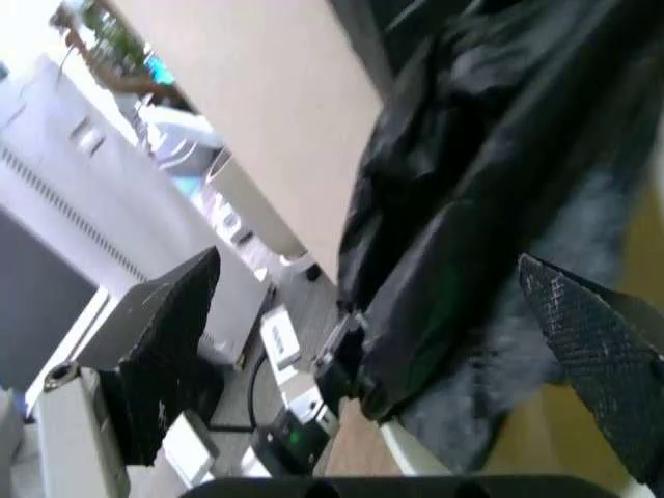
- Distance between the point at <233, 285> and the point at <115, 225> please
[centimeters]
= 42.0
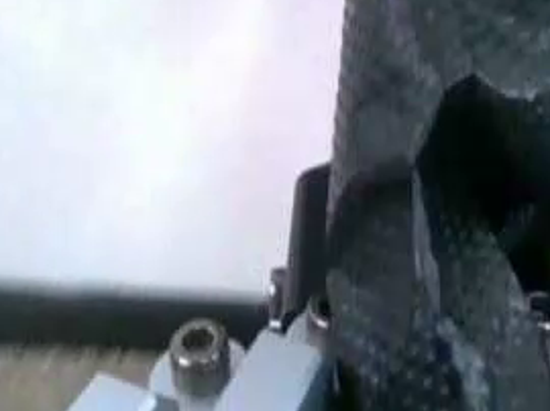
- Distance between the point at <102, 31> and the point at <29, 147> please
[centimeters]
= 8.2
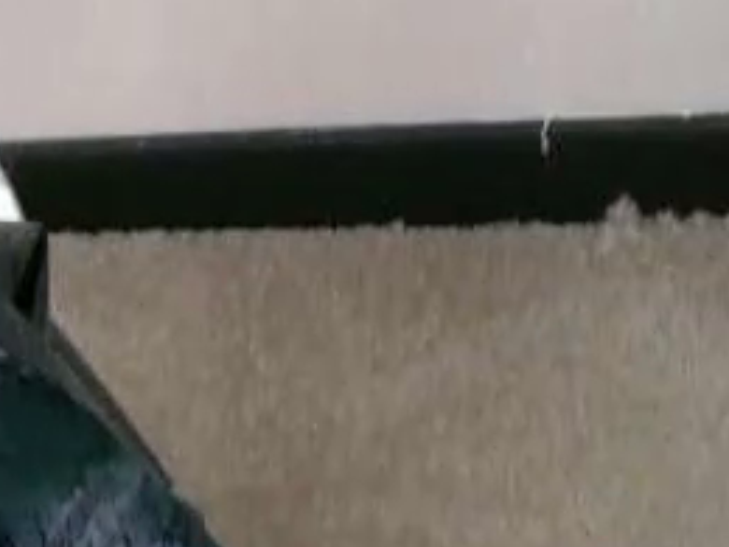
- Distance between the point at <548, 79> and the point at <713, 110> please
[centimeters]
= 9.3
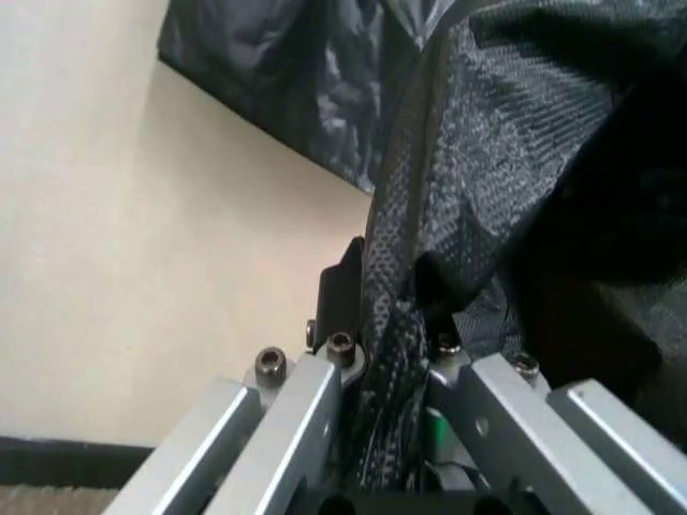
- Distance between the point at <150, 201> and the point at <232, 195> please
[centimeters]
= 7.6
